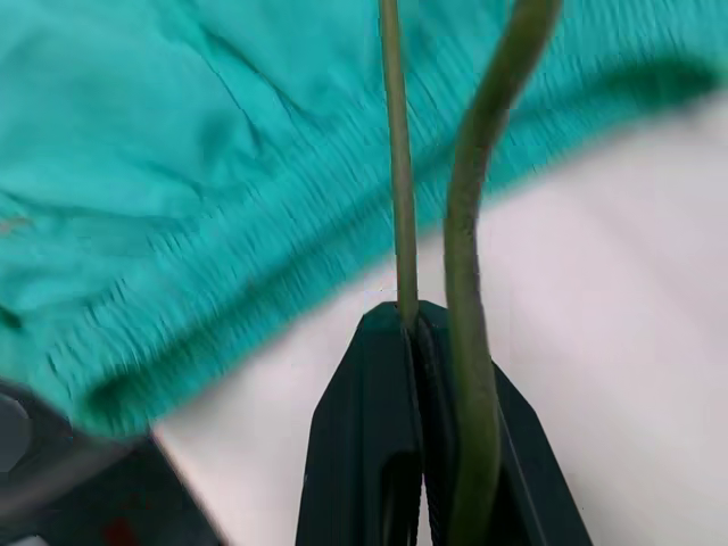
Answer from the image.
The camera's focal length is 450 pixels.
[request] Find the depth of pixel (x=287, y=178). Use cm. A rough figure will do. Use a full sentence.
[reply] Measured from the camera, pixel (x=287, y=178) is 12cm away.
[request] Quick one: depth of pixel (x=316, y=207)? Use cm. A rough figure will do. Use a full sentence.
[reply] The depth of pixel (x=316, y=207) is 12cm.
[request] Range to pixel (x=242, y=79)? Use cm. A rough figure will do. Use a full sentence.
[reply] The photo places pixel (x=242, y=79) at a depth of 12cm.
